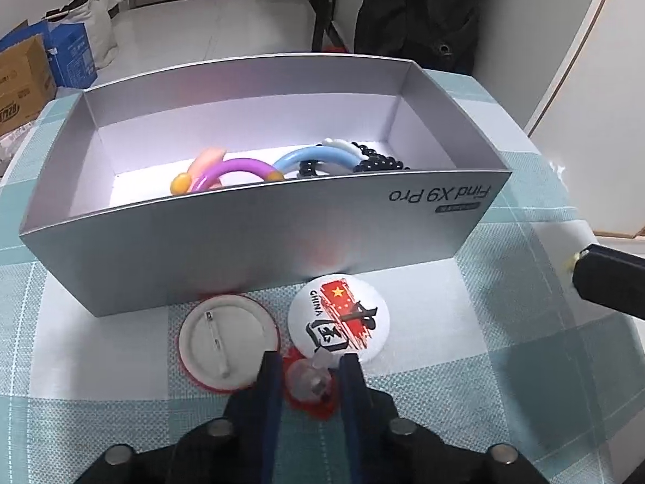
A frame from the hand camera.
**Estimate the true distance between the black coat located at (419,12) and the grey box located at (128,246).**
Somewhere around 49.2 centimetres.

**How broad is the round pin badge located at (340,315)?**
That'd be about 4.2 centimetres.

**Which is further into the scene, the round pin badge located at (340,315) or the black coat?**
Farther: the black coat

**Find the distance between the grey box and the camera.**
The grey box sits about 9.8 centimetres away.

